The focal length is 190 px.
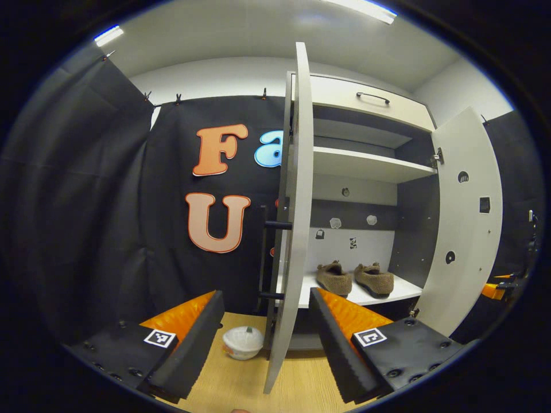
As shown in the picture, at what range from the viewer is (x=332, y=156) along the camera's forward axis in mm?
508

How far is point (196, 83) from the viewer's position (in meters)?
1.036

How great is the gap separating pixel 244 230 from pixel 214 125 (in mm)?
718

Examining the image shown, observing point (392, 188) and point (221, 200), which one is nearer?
point (392, 188)

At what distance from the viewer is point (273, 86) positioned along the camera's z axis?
40.82 inches

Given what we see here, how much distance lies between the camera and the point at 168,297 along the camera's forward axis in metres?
0.828

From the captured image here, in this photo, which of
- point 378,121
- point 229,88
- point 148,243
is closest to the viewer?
point 378,121

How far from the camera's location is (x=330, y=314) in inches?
3.77

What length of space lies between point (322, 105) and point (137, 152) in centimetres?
100.6

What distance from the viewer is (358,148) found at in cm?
72.8

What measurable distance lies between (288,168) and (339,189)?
367 millimetres

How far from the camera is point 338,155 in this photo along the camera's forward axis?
491 millimetres

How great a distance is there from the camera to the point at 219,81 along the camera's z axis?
104.2cm

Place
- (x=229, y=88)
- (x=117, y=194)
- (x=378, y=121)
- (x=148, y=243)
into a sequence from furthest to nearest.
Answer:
(x=229, y=88), (x=148, y=243), (x=117, y=194), (x=378, y=121)

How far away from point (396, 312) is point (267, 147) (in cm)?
109.3

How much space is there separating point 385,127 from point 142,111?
1326mm

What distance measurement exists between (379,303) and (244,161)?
0.916m

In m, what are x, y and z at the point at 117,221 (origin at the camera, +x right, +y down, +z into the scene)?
(-0.785, 0.082, 0.665)

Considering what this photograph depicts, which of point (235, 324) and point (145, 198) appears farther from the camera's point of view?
point (145, 198)

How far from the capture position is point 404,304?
48.4 cm

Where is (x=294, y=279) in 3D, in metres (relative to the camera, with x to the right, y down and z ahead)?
(0.021, 0.086, 0.176)

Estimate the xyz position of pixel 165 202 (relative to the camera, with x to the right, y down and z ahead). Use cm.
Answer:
(-62.1, -3.0, 90.1)
